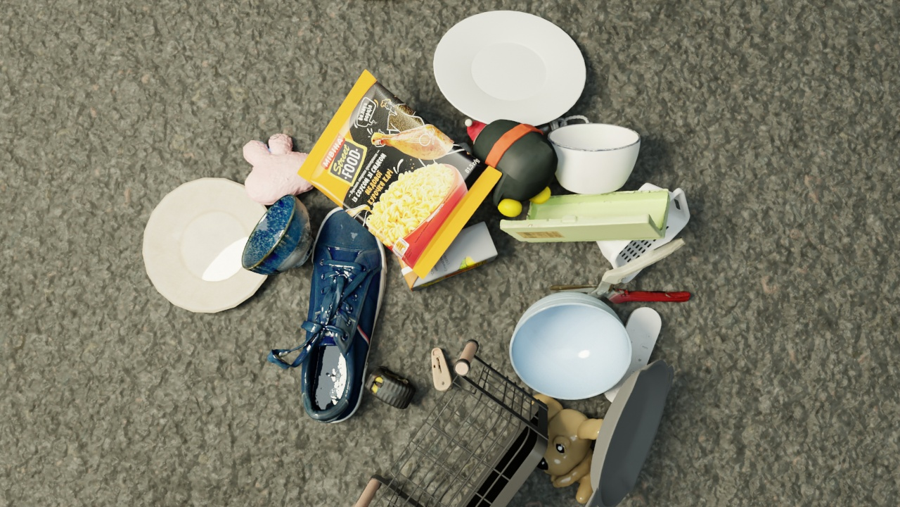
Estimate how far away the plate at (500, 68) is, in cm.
88.9
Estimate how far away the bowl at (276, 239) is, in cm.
84.5
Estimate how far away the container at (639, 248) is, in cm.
85.0
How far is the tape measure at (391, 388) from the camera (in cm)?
85.4
